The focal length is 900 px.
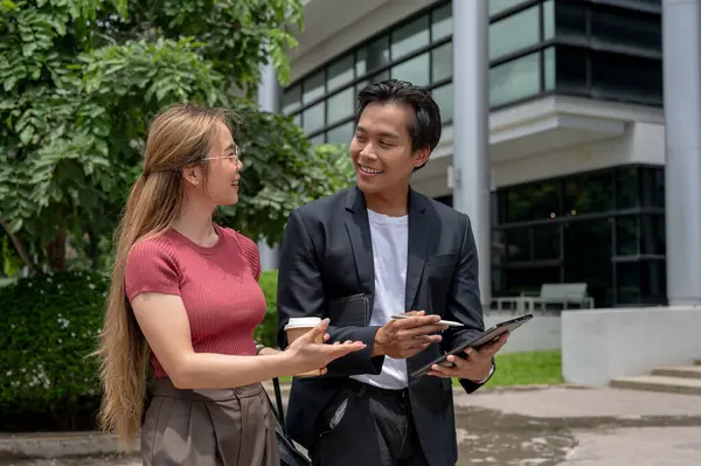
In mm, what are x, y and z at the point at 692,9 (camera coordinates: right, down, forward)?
(5531, -3612, 14492)

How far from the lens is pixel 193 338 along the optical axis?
2.41 metres

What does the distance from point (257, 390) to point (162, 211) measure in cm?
58

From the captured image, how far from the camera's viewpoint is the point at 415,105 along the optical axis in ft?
9.26

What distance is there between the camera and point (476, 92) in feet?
56.7

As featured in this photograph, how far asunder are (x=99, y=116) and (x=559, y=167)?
600 inches

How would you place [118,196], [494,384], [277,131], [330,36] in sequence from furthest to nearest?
[330,36]
[494,384]
[277,131]
[118,196]

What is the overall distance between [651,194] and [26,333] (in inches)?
597

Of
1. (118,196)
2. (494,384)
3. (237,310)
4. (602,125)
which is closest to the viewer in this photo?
(237,310)

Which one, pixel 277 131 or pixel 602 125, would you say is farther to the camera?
pixel 602 125

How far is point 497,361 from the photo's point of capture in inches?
687

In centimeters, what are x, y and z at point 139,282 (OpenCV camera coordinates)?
(-55, 13, 233)

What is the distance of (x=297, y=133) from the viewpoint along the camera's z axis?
9.70 metres

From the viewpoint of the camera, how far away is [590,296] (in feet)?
67.8

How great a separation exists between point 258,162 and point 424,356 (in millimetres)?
6274

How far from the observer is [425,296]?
2.75 meters

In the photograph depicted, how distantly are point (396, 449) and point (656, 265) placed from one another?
18.4 metres

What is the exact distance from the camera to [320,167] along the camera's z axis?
387 inches

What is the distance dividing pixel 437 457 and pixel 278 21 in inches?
297

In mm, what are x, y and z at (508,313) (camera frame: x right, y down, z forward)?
(3707, 1888, 20969)

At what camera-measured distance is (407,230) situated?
2.87 meters

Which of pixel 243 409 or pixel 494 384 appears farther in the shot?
pixel 494 384

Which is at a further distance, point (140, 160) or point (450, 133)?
point (450, 133)
